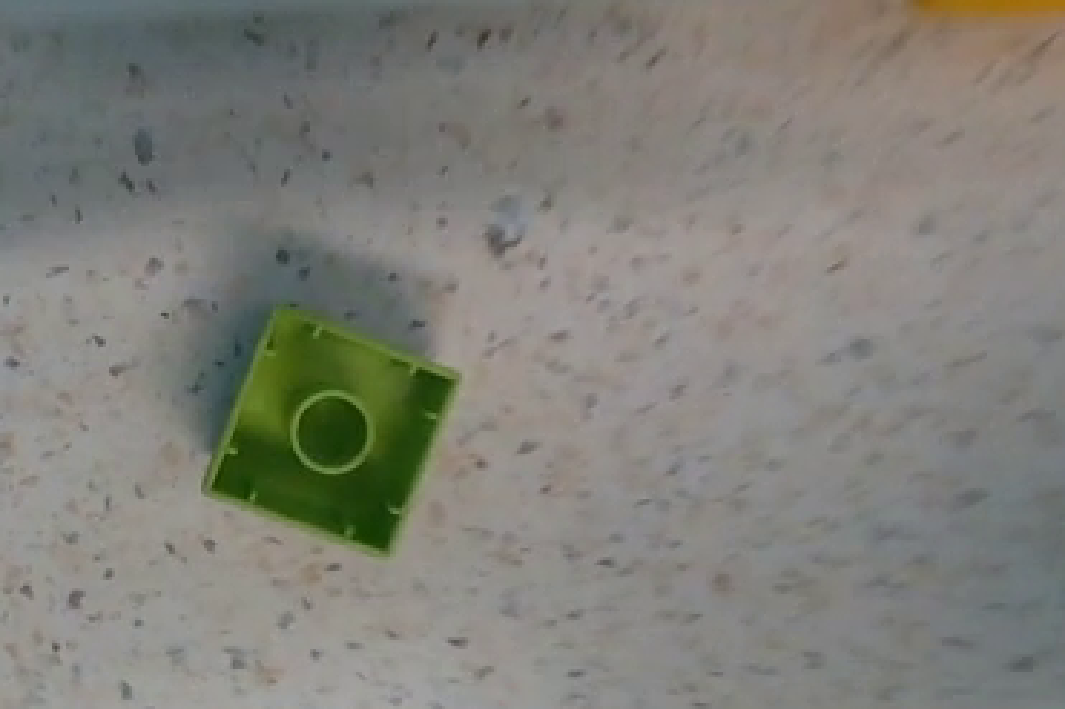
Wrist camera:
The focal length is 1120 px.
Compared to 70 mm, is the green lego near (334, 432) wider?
no
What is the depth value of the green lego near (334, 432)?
It's roughly 6.9 in from the lens.
